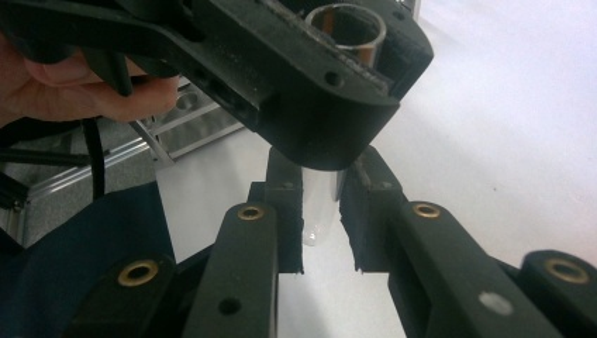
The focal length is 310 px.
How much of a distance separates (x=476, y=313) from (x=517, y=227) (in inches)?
6.95

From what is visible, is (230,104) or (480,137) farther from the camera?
(480,137)

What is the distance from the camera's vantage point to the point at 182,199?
0.24 m

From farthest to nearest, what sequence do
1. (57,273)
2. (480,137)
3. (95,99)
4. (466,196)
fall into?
(57,273), (480,137), (466,196), (95,99)

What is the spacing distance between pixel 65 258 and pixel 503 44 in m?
0.44

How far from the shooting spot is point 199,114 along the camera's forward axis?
0.24 metres

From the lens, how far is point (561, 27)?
27.8cm

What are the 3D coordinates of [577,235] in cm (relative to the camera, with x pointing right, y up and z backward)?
(16.3, -3.9, -17.7)

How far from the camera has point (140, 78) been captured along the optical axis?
0.448 feet

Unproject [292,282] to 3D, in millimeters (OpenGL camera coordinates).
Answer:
(-4, -70, -190)

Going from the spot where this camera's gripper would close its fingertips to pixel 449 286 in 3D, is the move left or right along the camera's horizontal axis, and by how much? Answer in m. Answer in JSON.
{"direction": "right", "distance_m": 0.017}

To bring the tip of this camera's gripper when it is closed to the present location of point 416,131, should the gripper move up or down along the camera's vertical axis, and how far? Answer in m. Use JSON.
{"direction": "up", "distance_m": 0.036}

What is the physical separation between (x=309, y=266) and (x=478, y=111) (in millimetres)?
178

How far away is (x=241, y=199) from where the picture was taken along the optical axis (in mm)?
230

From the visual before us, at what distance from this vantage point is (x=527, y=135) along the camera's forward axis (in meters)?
0.22

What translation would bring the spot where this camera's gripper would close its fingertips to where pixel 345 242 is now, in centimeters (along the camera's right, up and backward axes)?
(2.2, -4.1, -8.6)

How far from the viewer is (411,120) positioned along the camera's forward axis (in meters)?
0.25

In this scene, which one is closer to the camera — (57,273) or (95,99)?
(95,99)

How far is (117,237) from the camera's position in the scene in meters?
0.28

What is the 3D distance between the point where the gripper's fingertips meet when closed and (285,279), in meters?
0.10

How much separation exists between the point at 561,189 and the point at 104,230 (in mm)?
362

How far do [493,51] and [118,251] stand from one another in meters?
0.38

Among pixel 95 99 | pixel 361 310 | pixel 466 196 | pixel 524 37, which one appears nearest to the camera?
pixel 95 99

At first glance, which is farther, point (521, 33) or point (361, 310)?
point (521, 33)

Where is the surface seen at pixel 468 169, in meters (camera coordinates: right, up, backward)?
(0.119, -0.001, -0.213)

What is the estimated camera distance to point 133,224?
0.28 m

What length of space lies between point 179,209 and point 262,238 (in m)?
0.19
